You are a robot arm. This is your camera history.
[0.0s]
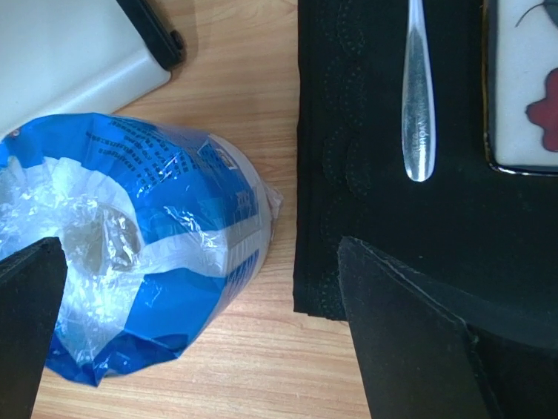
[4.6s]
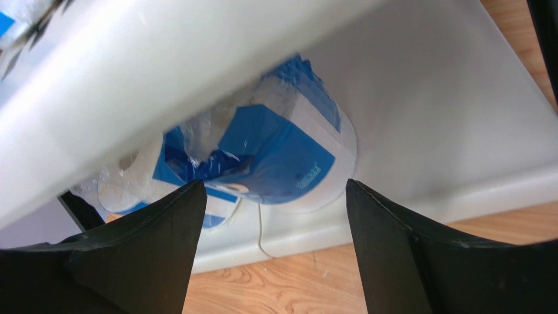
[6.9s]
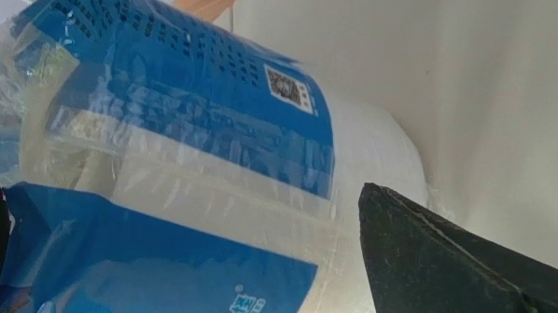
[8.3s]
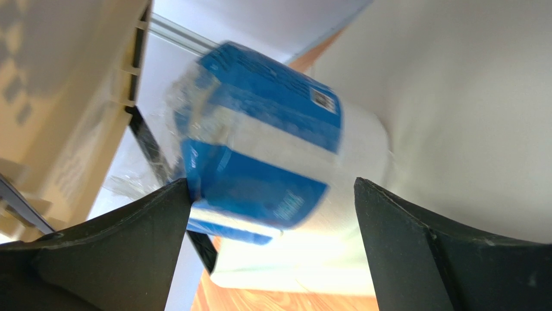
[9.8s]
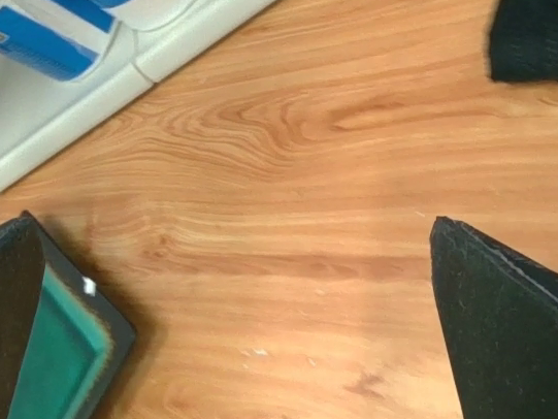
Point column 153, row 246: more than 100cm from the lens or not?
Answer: no
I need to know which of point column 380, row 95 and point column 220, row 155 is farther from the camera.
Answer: The more distant is point column 220, row 155.
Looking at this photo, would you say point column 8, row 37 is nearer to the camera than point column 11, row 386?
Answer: no
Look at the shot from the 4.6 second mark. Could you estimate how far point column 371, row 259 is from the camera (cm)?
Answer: It's about 10.8cm away.
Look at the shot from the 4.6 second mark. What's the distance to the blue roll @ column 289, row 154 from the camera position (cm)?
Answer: Estimated at 16.0cm.
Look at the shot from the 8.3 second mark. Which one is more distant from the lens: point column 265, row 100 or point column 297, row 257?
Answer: I think point column 297, row 257.
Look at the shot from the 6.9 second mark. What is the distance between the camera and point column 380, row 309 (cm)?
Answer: Close to 14.1cm.
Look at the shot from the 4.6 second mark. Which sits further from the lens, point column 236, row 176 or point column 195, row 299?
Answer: point column 195, row 299
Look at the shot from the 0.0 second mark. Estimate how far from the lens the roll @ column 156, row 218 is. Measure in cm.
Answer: The roll @ column 156, row 218 sits about 17.6cm away.
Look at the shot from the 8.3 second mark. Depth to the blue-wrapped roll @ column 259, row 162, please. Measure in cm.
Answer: 13.3cm from the camera.
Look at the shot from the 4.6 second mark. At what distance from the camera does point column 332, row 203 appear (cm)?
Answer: Somewhere near 22.9cm.
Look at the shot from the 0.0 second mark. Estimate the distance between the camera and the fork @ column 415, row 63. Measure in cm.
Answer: About 25.3cm.
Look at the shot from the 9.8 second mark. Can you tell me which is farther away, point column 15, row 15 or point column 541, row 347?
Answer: I'd go with point column 15, row 15.
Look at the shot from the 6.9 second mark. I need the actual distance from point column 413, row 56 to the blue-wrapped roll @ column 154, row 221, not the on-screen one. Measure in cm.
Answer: ~12.2cm
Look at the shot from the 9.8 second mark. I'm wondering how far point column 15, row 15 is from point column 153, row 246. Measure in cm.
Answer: It's about 21.1cm.
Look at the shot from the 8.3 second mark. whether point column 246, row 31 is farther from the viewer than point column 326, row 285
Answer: yes
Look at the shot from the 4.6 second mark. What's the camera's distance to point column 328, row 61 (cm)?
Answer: Close to 28.2cm.
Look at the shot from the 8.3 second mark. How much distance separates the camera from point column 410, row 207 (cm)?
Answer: About 10.0cm.
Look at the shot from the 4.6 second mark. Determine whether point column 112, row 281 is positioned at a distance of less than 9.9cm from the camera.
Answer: yes
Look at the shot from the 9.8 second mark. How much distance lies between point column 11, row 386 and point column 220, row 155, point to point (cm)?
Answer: About 35.5cm, straight-line.
